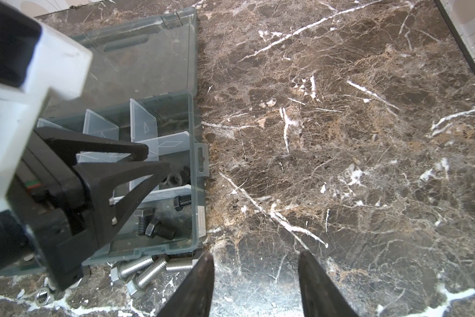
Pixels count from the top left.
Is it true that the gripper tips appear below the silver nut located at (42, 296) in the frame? no
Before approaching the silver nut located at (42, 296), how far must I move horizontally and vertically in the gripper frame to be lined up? 11.4 inches left / 7.1 inches down
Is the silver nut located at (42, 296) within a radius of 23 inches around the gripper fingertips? yes
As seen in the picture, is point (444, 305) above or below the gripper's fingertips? below
